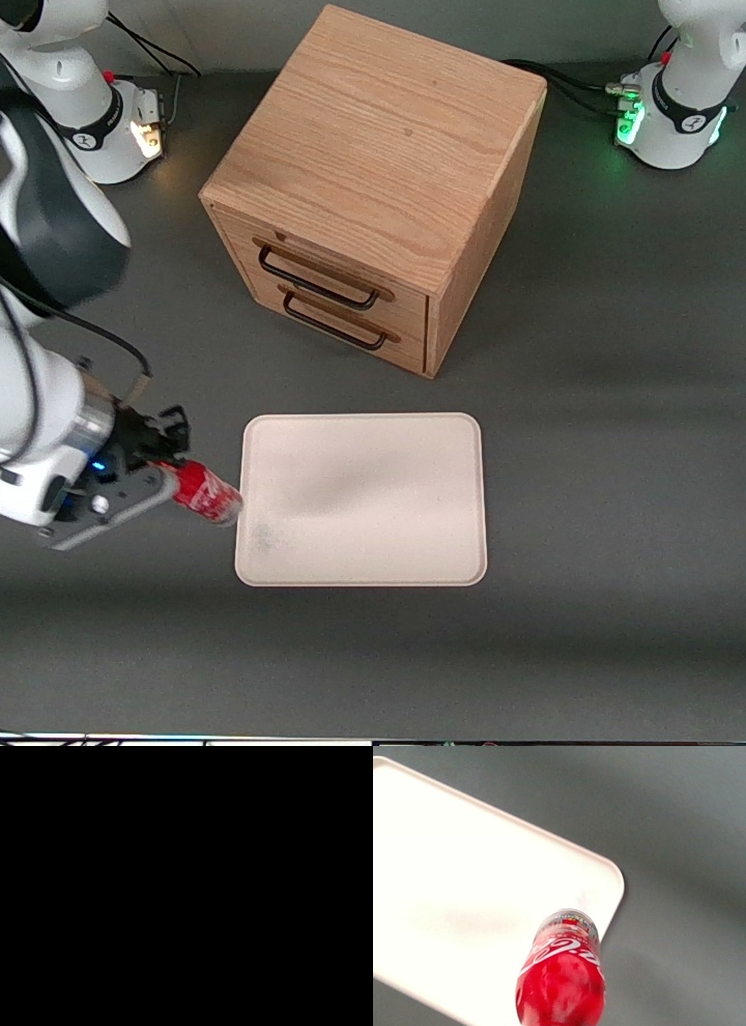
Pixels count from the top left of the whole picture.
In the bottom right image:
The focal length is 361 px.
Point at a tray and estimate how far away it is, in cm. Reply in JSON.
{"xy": [445, 896], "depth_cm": 46.6}
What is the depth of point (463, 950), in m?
0.47
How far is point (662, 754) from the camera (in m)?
0.43
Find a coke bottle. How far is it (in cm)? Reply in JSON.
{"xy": [560, 985], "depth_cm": 16.4}
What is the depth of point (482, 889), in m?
0.46
